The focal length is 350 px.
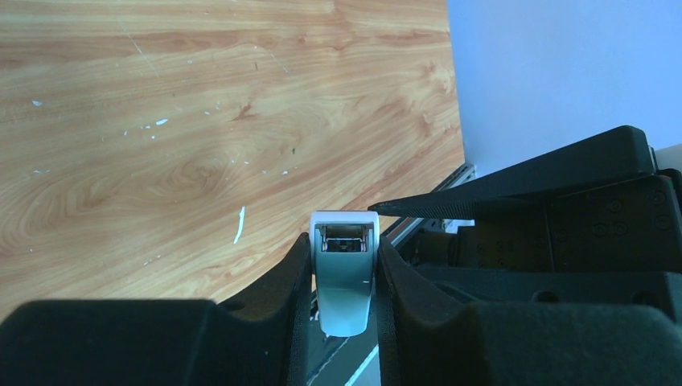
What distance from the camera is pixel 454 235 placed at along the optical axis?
0.537 metres

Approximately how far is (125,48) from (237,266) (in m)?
0.189

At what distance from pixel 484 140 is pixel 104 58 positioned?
2.228ft

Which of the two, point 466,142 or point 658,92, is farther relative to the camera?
point 466,142

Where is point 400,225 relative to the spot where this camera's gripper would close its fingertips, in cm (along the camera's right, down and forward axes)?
(8.2, 2.6, 38.4)

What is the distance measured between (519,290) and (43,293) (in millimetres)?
264

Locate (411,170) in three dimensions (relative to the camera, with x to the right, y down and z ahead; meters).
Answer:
(0.103, -0.041, 0.559)

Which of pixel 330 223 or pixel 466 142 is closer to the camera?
pixel 330 223

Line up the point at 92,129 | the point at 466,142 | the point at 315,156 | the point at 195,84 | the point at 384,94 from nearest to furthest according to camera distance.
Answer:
the point at 92,129, the point at 195,84, the point at 315,156, the point at 384,94, the point at 466,142

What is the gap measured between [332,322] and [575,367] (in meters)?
0.135

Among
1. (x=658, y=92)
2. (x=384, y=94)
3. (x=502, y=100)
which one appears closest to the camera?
(x=384, y=94)

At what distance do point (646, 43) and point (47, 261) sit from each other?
2.541ft

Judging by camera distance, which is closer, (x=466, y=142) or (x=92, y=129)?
(x=92, y=129)

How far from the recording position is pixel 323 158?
39.6cm

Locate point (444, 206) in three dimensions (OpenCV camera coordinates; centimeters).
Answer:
(4.8, 0.5, 17.3)

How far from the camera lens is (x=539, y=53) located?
24.38 inches

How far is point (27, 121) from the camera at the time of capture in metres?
0.199

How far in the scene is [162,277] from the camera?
0.261 meters

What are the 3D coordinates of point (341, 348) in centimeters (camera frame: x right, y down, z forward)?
(-0.7, 18.7, 42.7)

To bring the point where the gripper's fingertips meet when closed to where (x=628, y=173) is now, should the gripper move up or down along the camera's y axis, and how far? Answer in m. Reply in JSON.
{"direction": "up", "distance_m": 0.028}

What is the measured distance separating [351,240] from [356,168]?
314 mm

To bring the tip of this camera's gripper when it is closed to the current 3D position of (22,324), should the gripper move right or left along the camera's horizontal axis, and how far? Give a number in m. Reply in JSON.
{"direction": "left", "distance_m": 0.030}

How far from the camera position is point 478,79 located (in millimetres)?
695

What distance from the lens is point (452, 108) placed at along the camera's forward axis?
2.236ft

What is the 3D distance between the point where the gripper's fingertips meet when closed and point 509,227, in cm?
9.8

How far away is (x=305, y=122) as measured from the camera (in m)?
0.371

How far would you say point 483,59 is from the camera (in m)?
0.676
